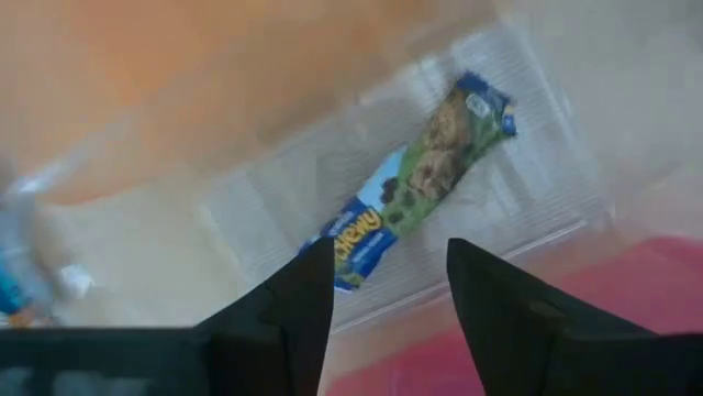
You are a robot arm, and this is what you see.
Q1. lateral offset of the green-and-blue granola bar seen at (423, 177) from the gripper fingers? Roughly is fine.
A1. 2 centimeters to the right

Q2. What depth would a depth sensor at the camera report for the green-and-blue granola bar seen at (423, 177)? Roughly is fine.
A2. 16 centimeters

